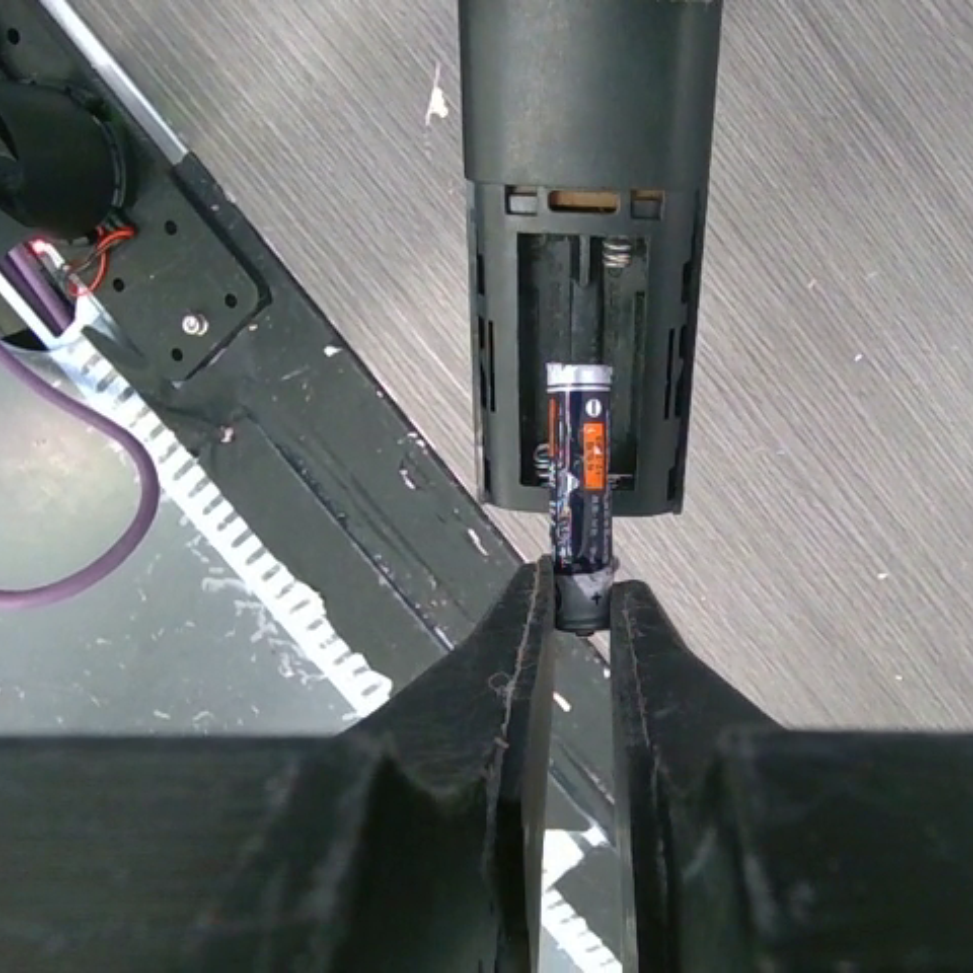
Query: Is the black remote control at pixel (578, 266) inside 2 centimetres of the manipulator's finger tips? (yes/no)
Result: no
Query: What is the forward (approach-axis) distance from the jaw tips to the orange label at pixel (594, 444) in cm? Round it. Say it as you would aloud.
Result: one centimetre
